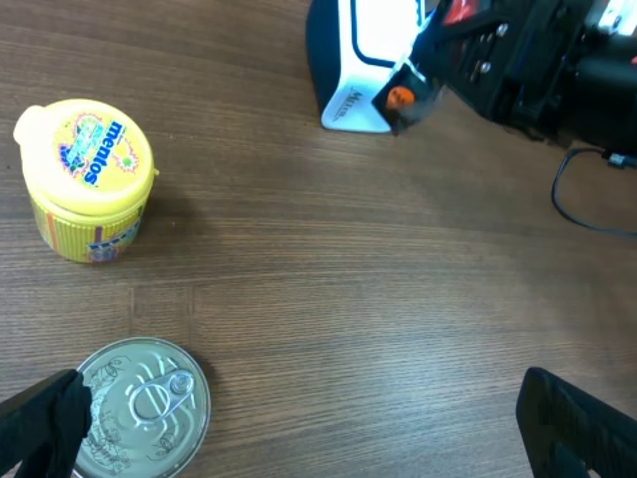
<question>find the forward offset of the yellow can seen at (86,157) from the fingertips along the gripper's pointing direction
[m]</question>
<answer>0.109</answer>
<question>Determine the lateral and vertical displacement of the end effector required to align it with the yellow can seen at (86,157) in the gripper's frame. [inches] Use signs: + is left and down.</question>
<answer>3.7, -0.9</answer>
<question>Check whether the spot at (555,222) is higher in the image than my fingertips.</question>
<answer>yes</answer>
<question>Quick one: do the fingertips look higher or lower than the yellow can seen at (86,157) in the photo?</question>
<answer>lower</answer>
